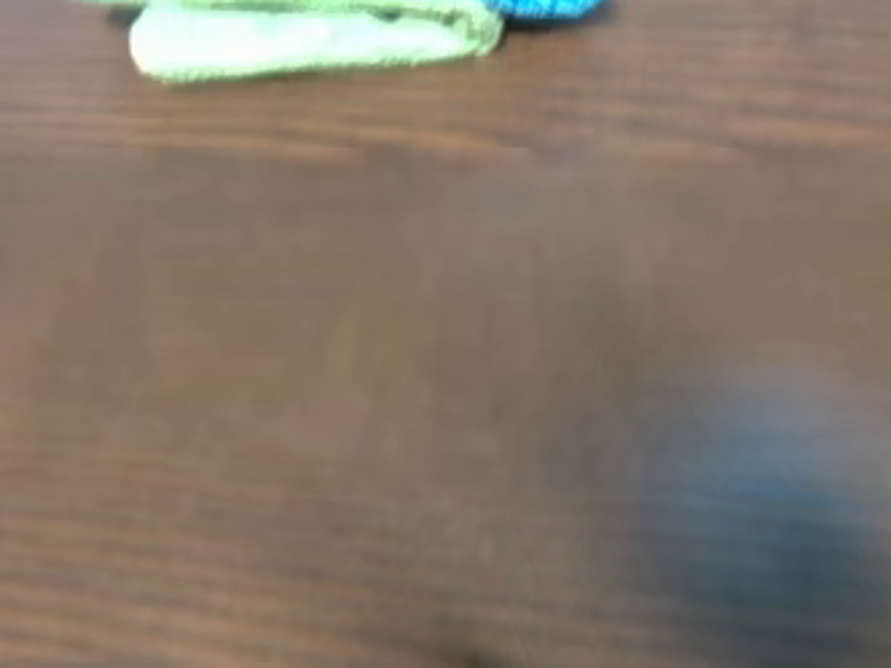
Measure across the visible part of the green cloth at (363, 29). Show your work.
Real size: about 13.1 cm
Opposite edges: (132, 29), (500, 29)
Apparent size = 500 - 132 = 368 px
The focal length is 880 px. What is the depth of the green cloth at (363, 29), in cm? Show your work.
Depth = focal length * real size / apparent size = 880 * 13.1 / 368 = 31.3 cm
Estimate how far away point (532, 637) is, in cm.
21.3
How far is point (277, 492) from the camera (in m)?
0.237
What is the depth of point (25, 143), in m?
0.316
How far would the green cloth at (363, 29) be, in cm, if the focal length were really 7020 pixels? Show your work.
Depth = focal length * real size / apparent size = 7020 * 13.1 / 368 = 249.9 cm
